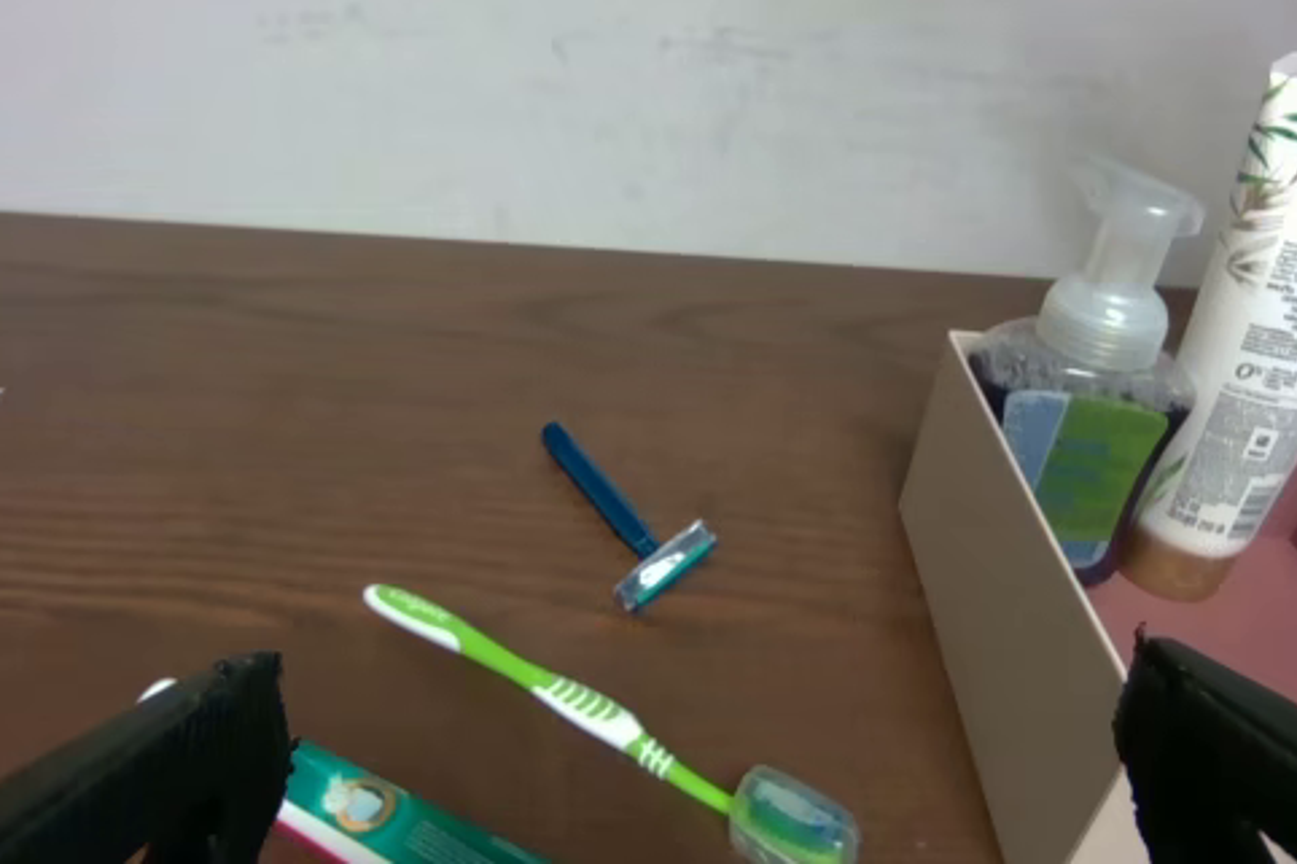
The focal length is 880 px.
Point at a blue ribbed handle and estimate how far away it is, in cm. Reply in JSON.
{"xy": [593, 483], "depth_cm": 37.7}
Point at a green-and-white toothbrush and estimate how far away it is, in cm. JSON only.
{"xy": [792, 824], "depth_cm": 24.0}
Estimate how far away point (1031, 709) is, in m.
0.245
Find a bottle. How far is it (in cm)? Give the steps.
Location: (1091, 394)
Edges: (1003, 325), (1187, 413)
Size in the image = √((1187 - 1003)² + (413 - 325)²) = 204 px
Actual size ≈ 7.1 cm
Depth = focal length · actual size / size in the image = 880 · 7.1 / 204 = 30.6 cm
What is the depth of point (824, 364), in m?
0.506
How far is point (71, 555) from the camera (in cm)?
32.1
